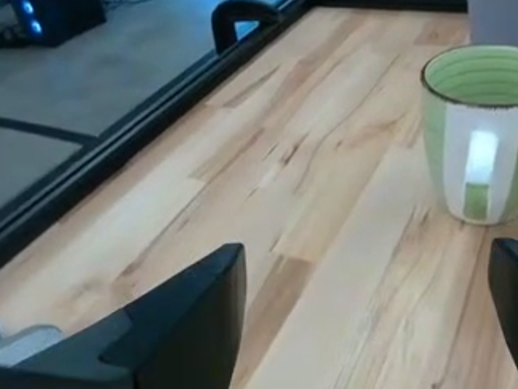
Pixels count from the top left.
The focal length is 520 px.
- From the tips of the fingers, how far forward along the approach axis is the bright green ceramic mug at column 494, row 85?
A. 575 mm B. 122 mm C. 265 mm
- C. 265 mm
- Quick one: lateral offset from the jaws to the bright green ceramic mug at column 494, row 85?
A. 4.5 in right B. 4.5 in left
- A. 4.5 in right
